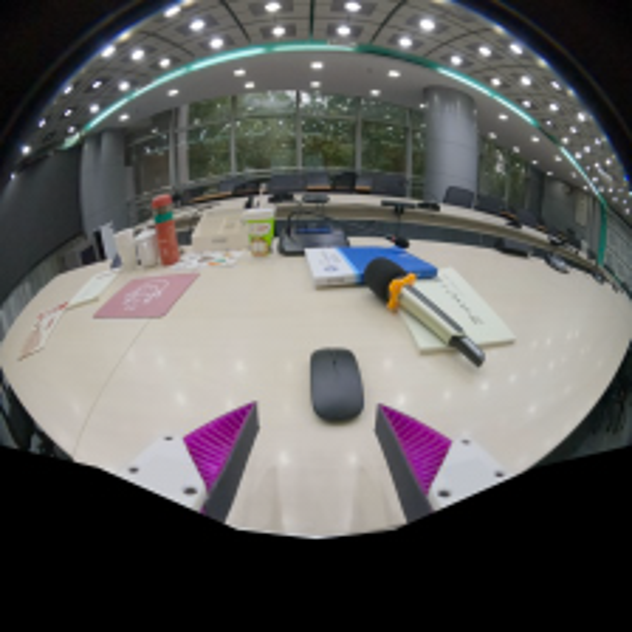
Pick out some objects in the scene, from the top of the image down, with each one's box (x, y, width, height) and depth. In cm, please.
1. black office chair: [333, 172, 25, 20], 270.2 cm
2. black office chair: [372, 175, 34, 23], 282.1 cm
3. black office chair: [356, 175, 16, 20], 378.0 cm
4. black office chair: [443, 186, 31, 23], 288.6 cm
5. red bottle: [152, 195, 29, 70], 60.8 cm
6. black office chair: [474, 195, 34, 19], 299.1 cm
7. black electronic device: [279, 226, 71, 31], 69.3 cm
8. white mug: [135, 231, 23, 37], 61.0 cm
9. black electronic device: [494, 237, 39, 20], 82.9 cm
10. blue and white book: [305, 245, 132, 43], 53.6 cm
11. black microphone: [364, 257, 121, 110], 41.5 cm
12. cream notebook: [398, 268, 118, 85], 47.4 cm
13. pink folder: [93, 274, 105, 45], 48.2 cm
14. black computer mouse: [310, 347, 54, 73], 27.4 cm

